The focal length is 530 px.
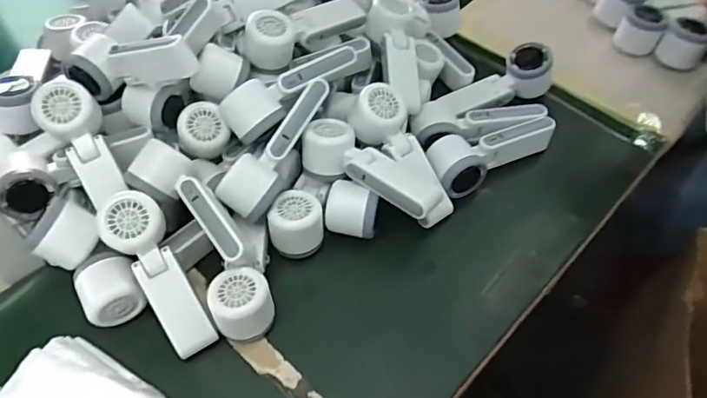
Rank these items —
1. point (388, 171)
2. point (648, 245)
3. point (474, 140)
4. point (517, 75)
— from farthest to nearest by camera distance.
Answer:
1. point (648, 245)
2. point (517, 75)
3. point (474, 140)
4. point (388, 171)

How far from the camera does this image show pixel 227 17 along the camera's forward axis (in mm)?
643

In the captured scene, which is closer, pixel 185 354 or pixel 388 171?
pixel 185 354

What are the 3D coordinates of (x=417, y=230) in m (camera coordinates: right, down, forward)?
(0.071, 0.035, 0.591)

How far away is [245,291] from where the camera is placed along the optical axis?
0.502 m

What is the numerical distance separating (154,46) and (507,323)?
1.483ft

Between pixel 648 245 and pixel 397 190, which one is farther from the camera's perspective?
pixel 648 245

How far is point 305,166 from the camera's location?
1.942 feet

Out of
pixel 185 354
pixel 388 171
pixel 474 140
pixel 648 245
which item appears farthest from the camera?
pixel 648 245

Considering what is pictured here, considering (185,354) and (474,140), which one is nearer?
(185,354)

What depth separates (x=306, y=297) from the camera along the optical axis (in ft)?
1.799

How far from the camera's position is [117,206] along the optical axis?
49.9cm

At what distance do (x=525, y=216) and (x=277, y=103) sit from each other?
1.138ft

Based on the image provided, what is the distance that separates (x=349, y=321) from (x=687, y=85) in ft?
1.704

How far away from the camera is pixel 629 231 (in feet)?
3.433

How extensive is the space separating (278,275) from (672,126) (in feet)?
1.745

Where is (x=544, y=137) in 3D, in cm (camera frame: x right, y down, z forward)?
(23.0, -7.4, 64.3)

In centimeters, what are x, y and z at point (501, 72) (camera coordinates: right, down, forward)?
(20.2, -17.3, 72.7)

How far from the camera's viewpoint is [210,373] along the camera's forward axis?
20.10 inches

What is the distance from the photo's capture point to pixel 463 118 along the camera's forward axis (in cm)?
65.0

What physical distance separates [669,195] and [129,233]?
0.791m

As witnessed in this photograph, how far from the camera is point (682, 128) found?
2.207 ft

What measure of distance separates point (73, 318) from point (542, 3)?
842 millimetres
